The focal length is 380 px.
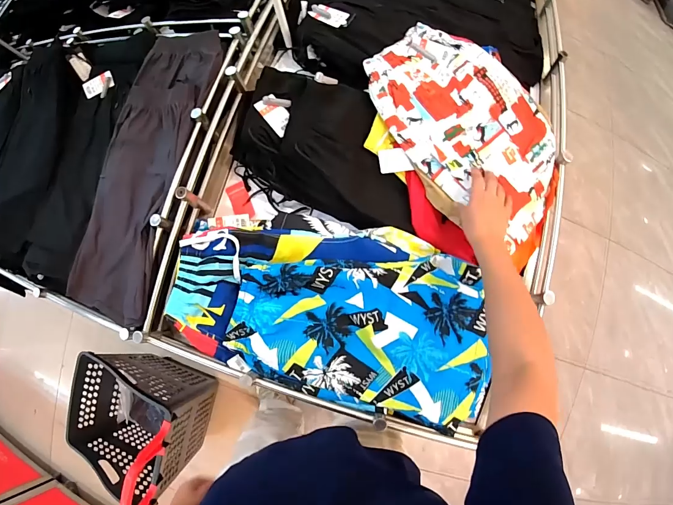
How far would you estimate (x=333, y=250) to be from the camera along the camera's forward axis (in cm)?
67.1

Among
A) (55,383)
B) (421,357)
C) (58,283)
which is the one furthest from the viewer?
(55,383)

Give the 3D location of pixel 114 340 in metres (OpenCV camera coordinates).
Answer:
(-1.032, 0.396, 1.505)

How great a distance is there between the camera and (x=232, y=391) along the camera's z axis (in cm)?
133.2

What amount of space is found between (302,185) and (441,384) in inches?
17.84

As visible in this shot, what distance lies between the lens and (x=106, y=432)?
1.073 meters

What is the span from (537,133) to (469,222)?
0.274 metres

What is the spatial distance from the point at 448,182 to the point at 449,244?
11.9 cm

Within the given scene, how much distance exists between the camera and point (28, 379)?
4.479ft

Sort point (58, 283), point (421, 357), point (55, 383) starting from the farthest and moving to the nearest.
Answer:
point (55, 383), point (58, 283), point (421, 357)

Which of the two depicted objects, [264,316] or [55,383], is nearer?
[264,316]

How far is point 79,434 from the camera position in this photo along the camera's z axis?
95.8cm

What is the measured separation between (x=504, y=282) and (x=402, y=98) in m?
0.415

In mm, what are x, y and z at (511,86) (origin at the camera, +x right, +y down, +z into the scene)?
(351, -332, 636)

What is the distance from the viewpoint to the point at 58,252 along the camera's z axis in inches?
28.09

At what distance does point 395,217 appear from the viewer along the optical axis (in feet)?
2.383

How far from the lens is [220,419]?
1.311 metres

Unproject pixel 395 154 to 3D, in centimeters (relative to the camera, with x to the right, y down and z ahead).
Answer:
(11.5, -19.0, 71.1)

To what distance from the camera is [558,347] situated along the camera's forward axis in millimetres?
1370

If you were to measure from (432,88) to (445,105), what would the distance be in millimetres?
43

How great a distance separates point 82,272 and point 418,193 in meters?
0.764
